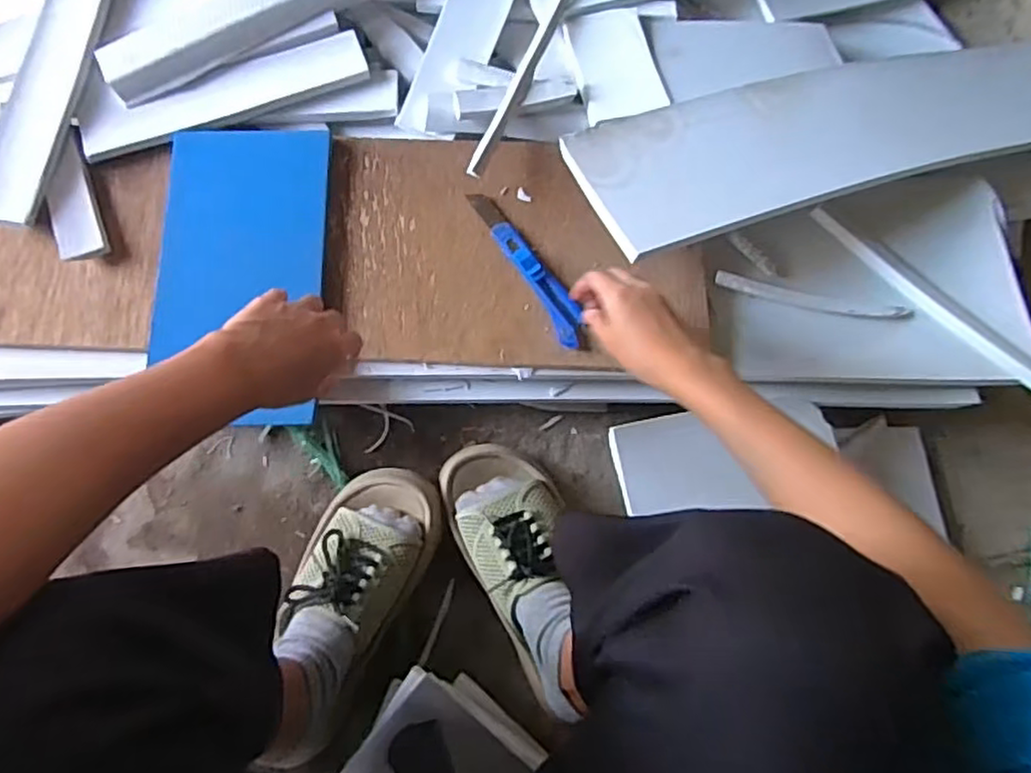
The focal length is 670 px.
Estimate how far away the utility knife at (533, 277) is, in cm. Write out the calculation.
Opposite edges: (481, 194), (581, 349)
Real size across the view ≈ 17.1 cm
Size in pixels = √((581 − 481)² + (349 − 194)²) = 184 px
Distance = focal length × real size ÷ size in pixels = 670 × 17.1 ÷ 184 = 62.3 cm
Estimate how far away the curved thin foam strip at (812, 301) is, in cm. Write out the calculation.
Opposite edges: (714, 277), (911, 319)
Real size across the view ≈ 19.0 cm
Size in pixels = √((911 − 714)² + (319 − 277)²) = 201 px
Distance = focal length × real size ÷ size in pixels = 670 × 19.0 ÷ 201 = 63.3 cm
